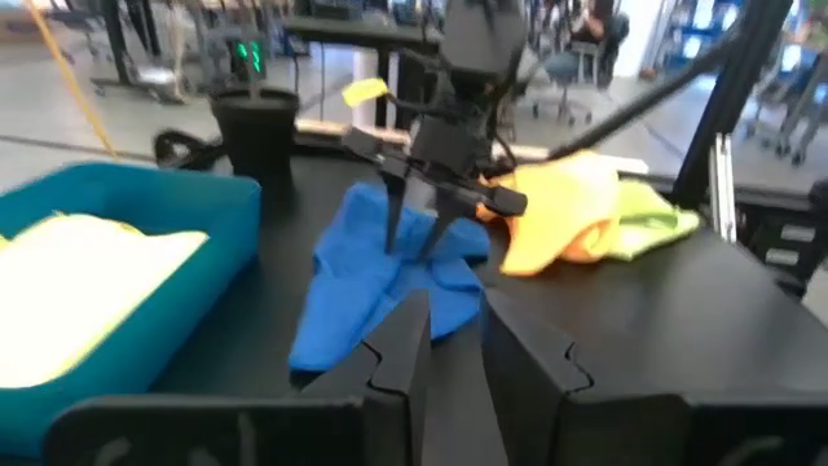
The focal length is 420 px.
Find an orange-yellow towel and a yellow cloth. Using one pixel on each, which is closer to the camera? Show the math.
Orange-yellow towel: pixel (564, 228), depth ≈ 44.5 cm
Yellow cloth: pixel (84, 266), depth ≈ 32.5 cm
Comparison: 32.5 < 44.5
Answer: yellow cloth
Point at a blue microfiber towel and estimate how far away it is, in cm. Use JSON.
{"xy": [366, 278], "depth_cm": 36.7}
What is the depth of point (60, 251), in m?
0.337
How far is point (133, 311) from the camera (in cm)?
23.6
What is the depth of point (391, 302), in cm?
35.6
